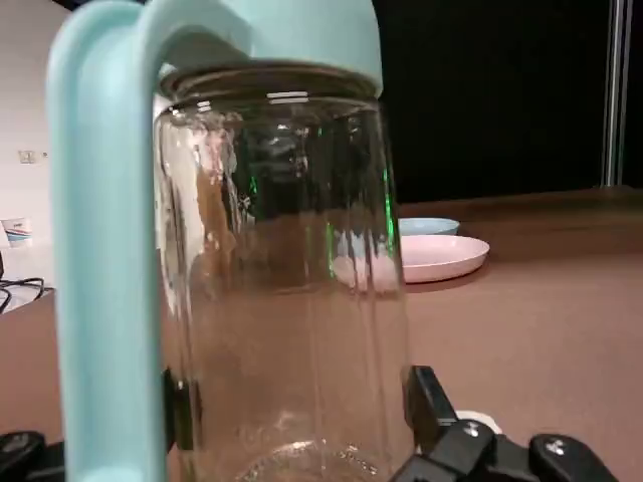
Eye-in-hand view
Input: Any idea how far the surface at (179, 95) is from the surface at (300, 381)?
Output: 8.7 cm
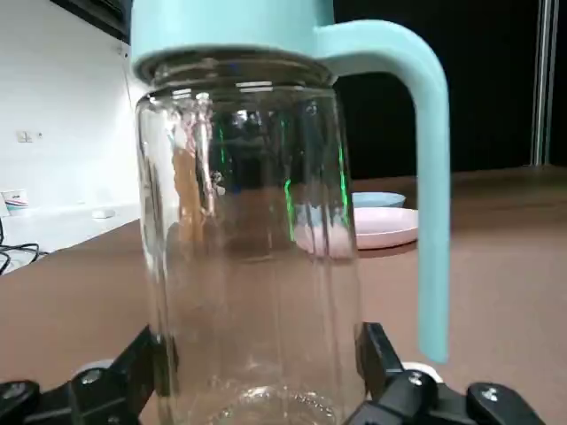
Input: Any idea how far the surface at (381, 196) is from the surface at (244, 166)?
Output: 61.6 cm
